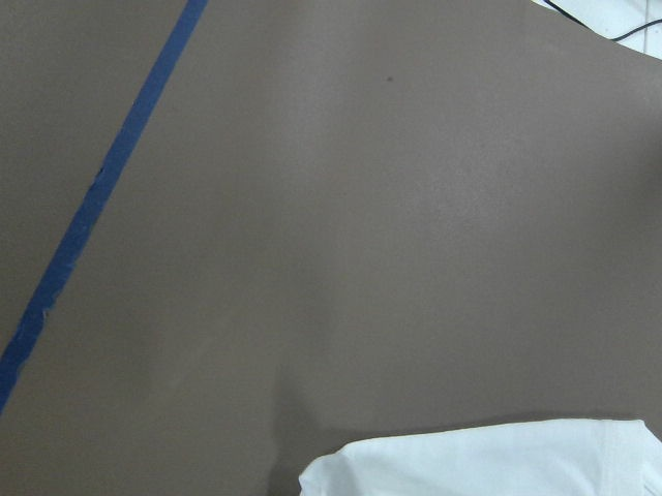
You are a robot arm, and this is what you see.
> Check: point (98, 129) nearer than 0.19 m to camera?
Nope.
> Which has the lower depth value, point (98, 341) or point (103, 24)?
Point (98, 341) is nearer.
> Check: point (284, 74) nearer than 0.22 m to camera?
Nope.
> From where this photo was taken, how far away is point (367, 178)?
About 0.270 m from the camera.
